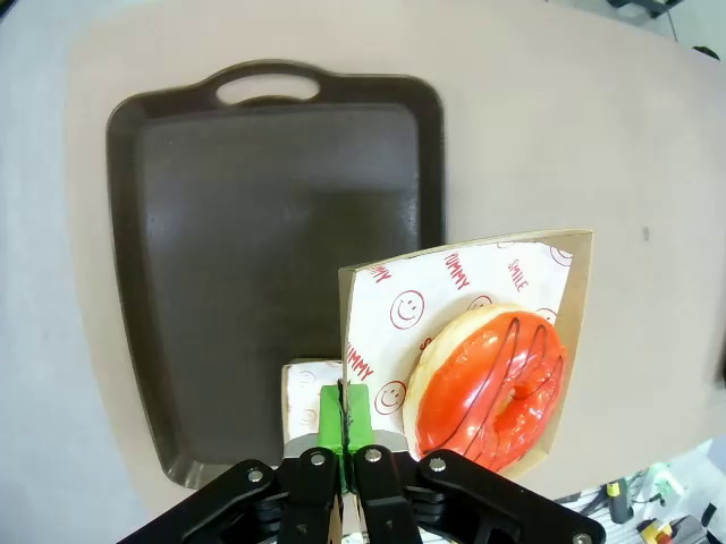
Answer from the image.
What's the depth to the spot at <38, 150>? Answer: 30.4 cm from the camera.
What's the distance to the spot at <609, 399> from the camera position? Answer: I'd say 42.8 cm.
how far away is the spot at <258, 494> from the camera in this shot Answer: 9.1 cm or so.
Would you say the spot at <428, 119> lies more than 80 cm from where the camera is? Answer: No.
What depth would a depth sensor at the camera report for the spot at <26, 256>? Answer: About 32.6 cm from the camera.
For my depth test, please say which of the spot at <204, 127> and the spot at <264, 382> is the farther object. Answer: The spot at <264, 382> is the farther one.
